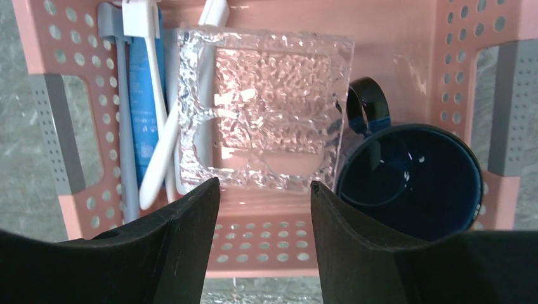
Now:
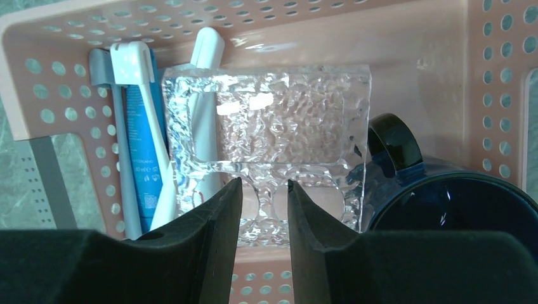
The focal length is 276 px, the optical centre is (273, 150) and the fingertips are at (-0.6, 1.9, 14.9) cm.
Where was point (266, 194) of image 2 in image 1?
[259, 141]
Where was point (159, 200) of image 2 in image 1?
[155, 150]
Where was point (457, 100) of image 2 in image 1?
[424, 80]
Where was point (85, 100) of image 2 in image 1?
[92, 49]
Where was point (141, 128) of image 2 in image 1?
[143, 82]
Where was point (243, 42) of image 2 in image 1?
[246, 10]
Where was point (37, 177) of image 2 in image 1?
[48, 110]
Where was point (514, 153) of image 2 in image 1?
[462, 120]
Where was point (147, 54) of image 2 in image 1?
[155, 10]
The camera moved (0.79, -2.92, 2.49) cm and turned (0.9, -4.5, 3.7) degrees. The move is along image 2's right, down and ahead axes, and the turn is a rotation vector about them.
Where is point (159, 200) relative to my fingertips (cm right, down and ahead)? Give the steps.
In image 1: (155, 150)
Lens distortion: small
With the camera's turn undone = (155, 150) rotated by (-0.9, 4.5, -3.7) degrees = (180, 161)
Disparity in y = 161 - 200 = -39 px
Pixels from centre = 161 - 150 = 11 px
Depth = (focal length * move down - pixels from centre * move ahead) / disparity = (276 * (-2.92) - 11 * 2.49) / (-39) = (-805.92 - 27.39) / (-39) = -833.31 / (-39) = 21.4 cm
Right of the camera = (x - centre x) * depth / focal length = (159 - 273) * 21.4 / 276 = -8.8 cm
Down from the camera = (y - centre y) * depth / focal length = (200 - 150) * 21.4 / 276 = 3.9 cm
From the fingertips = (right, down, depth) - fingertips = (-8.8, 3.9, 21.4) - (-0.6, 1.9, 14.9) = (-8.2, 2.0, 6.5) cm
Between the fingers? no
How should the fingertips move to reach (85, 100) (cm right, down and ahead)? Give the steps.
In image 1: (92, 49)
Lens distortion: small
With the camera's turn undone = (92, 49) rotated by (-0.9, 4.5, -3.7) degrees = (117, 69)
Disparity in x = 117 - 85 = 32 px
Pixels from centre = 117 - 273 = -156 px
Depth = (focal length * move right - pixels from centre * move ahead) / disparity = (276 * 0.79 - (-156) * 2.49) / 32 = (218.04 - (-388.44)) / 32 = 606.48 / 32 = 19.0 cm
Right of the camera = (x - centre x) * depth / focal length = (85 - 273) * 19.0 / 276 = -12.9 cm
Down from the camera = (y - centre y) * depth / focal length = (100 - 150) * 19.0 / 276 = -3.4 cm
From the fingertips = (right, down, depth) - fingertips = (-12.9, -3.4, 19.0) - (-0.6, 1.9, 14.9) = (-12.3, -5.3, 4.1) cm
Between the fingers? no
